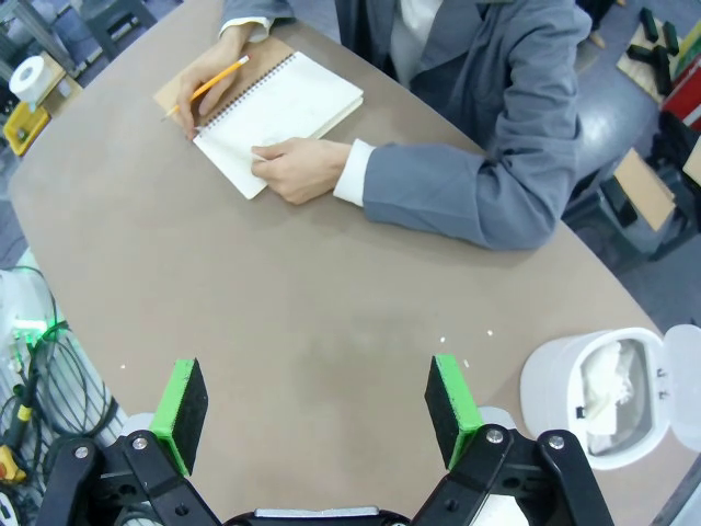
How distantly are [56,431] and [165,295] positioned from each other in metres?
0.452

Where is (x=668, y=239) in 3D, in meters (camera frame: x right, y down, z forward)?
(1.240, -0.125, 1.201)

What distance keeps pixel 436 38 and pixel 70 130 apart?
63.5 cm

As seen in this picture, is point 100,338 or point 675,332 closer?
point 675,332

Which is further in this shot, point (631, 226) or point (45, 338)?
point (631, 226)

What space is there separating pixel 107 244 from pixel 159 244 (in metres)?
0.095

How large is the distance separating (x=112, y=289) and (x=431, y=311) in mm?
434

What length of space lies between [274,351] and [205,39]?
1.747ft

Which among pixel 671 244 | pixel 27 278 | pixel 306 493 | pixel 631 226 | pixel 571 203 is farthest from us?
pixel 671 244

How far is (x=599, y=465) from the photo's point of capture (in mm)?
292

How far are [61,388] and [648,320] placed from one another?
3.308 feet

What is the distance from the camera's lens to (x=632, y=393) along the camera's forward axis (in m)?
0.311

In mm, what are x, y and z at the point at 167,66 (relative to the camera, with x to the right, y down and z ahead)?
(-316, -353, 571)

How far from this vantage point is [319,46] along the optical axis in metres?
0.552

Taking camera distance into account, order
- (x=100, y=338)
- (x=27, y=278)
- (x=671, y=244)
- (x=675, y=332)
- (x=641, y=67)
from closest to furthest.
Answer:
(x=675, y=332) → (x=100, y=338) → (x=27, y=278) → (x=671, y=244) → (x=641, y=67)

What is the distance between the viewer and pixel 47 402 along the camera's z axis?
609 mm

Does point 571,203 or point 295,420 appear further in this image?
point 571,203

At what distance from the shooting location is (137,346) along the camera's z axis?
0.477m

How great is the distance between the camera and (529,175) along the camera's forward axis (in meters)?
0.402

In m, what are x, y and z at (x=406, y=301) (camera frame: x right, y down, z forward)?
(0.065, 0.036, 0.465)

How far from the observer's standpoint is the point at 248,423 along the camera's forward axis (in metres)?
0.448

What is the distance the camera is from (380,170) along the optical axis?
427mm

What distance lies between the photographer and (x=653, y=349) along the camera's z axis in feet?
1.016
